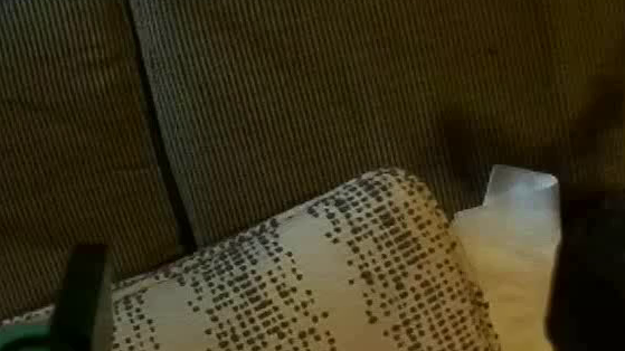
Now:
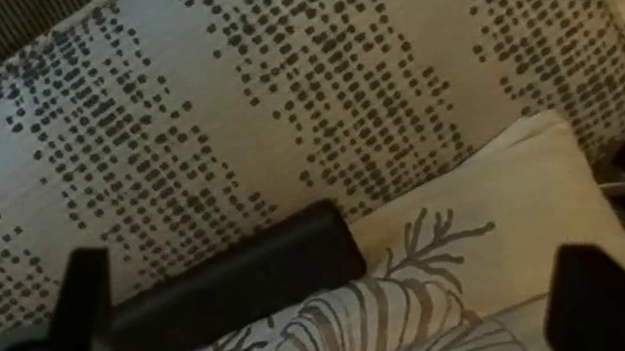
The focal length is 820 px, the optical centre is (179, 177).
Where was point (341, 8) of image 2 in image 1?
[303, 336]
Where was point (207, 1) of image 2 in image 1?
[208, 311]
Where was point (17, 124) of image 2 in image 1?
out of view
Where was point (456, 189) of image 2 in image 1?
out of view
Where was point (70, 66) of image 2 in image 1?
hidden
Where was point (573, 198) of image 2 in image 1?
out of view
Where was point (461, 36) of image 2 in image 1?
out of view
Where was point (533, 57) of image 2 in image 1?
out of view
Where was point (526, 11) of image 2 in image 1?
out of view
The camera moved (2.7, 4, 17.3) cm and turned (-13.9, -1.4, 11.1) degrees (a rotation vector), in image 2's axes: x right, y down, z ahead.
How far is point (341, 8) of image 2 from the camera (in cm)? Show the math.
In image 1: (303, 336)
Lens distortion: small
Corrected for the turn = (303, 336) rotated by (13.9, 1.4, -11.1) degrees = (331, 108)
Disparity in y = 108 - 8 = 100 px
Pixels from centre = 108 - 177 = -69 px
Depth = (focal length * move down - pixels from centre * move ahead) / disparity = (820 * 4 - (-69) * 17.3) / 100 = (3280 - (-1193.7)) / 100 = 4473.7 / 100 = 44.7 cm
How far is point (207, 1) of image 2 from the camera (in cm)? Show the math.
In image 1: (208, 311)
Lens distortion: small
Corrected for the turn = (208, 311) rotated by (13.9, 1.4, -11.1) degrees = (234, 102)
Disparity in y = 102 - 1 = 101 px
Pixels from centre = 102 - 177 = -75 px
Depth = (focal length * move down - pixels from centre * move ahead) / disparity = (820 * 4 - (-75) * 17.3) / 101 = (3280 - (-1297.5)) / 101 = 4577.5 / 101 = 45.3 cm
